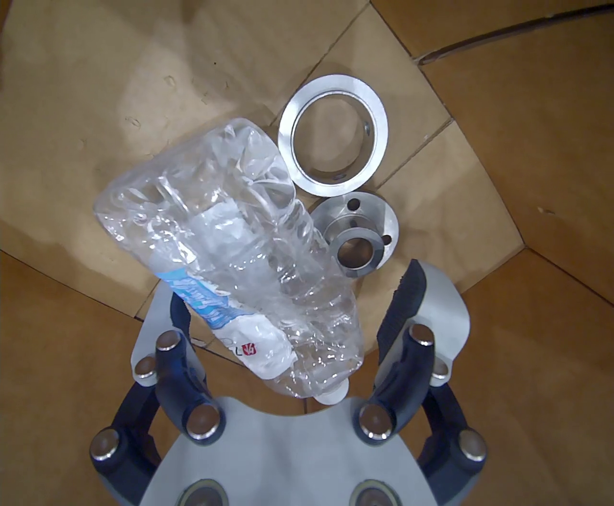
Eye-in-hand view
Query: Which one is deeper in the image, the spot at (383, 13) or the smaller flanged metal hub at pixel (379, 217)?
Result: smaller flanged metal hub at pixel (379, 217)
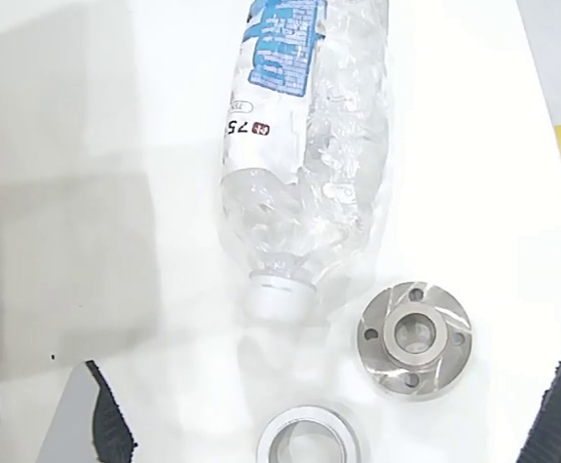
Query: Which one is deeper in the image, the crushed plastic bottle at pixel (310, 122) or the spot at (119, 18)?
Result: spot at (119, 18)
